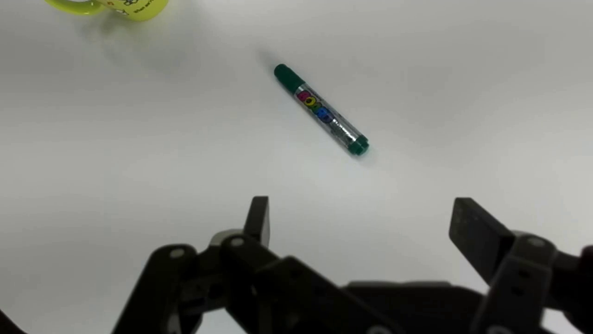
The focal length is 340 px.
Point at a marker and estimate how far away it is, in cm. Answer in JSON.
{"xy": [332, 121], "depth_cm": 32.7}
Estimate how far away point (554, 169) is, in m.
0.290
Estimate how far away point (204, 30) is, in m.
0.374
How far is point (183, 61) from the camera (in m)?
0.379
